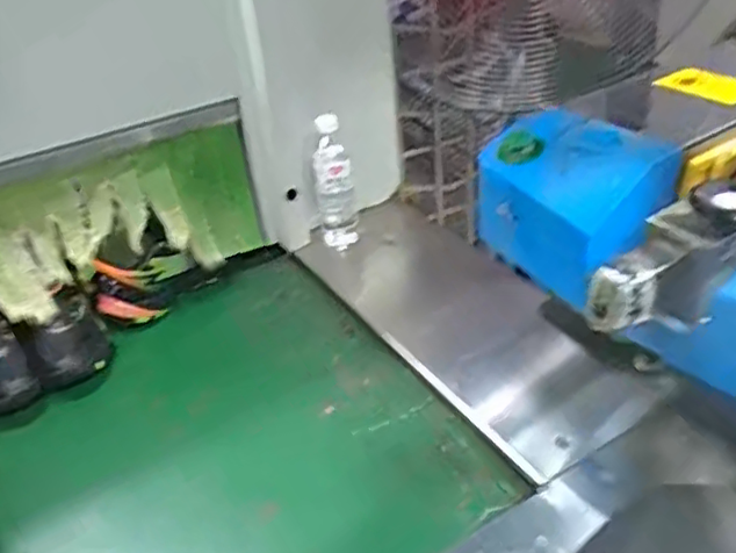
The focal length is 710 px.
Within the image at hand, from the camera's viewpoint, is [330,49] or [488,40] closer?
[330,49]

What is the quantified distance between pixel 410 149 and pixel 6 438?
110.5cm

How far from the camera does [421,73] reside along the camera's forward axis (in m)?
1.577

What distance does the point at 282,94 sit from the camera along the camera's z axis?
976 millimetres

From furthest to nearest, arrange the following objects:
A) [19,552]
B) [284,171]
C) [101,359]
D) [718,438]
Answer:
[284,171] → [101,359] → [718,438] → [19,552]

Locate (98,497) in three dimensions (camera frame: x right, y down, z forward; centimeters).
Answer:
(-30.7, 25.2, 81.3)

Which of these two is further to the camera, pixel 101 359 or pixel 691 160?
pixel 101 359

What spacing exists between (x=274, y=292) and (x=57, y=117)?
40.3 cm

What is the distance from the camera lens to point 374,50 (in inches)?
43.63

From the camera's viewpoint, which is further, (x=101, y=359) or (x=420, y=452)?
(x=101, y=359)

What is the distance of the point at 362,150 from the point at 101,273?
46.6 cm

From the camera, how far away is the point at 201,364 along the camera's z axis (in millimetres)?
957

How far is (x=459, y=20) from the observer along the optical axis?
153.3 cm

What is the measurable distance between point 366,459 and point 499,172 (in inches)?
14.60

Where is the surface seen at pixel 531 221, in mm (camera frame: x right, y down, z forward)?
(194, -66, 848)

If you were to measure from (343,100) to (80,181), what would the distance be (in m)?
0.405

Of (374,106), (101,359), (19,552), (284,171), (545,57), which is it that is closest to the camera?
(19,552)

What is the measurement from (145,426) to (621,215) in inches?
24.21

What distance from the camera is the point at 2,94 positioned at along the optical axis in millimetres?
633

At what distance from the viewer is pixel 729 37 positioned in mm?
1157

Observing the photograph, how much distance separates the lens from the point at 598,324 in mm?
688

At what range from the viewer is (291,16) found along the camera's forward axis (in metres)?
0.921

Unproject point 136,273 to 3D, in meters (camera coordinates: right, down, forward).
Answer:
(-0.316, -0.004, 0.976)
